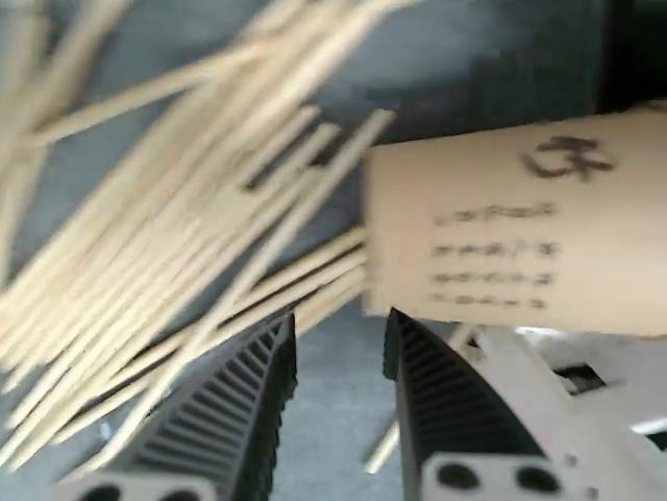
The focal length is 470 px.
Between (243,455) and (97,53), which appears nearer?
(243,455)

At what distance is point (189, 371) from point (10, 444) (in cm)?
10.0

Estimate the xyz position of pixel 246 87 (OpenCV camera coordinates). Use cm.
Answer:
(-2.9, -5.6, 16.1)

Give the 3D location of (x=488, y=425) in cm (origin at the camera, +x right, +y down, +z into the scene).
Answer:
(2.9, 3.2, 8.7)

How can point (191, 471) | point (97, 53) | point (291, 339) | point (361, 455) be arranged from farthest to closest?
point (361, 455), point (97, 53), point (291, 339), point (191, 471)

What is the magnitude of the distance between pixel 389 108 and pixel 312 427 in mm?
156

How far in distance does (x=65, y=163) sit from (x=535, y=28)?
172 millimetres

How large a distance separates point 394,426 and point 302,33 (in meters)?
0.184

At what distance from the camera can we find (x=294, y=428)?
0.234m

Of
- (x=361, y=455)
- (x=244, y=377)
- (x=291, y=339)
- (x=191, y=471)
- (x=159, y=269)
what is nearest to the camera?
(x=191, y=471)

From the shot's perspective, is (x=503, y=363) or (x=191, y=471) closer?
(x=191, y=471)

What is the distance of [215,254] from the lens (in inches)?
7.39

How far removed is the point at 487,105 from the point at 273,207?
86 millimetres

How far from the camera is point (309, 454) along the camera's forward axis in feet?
0.798

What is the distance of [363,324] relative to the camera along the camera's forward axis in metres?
0.209

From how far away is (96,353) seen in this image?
201 mm

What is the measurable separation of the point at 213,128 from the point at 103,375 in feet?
0.390

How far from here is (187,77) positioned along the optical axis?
157 mm

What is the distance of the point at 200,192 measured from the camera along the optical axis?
0.579ft

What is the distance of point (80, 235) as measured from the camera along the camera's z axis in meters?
0.182

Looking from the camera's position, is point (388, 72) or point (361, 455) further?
point (361, 455)

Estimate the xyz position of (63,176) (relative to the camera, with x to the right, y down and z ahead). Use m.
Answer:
(-0.099, -0.027, 0.174)

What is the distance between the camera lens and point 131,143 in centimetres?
17.0
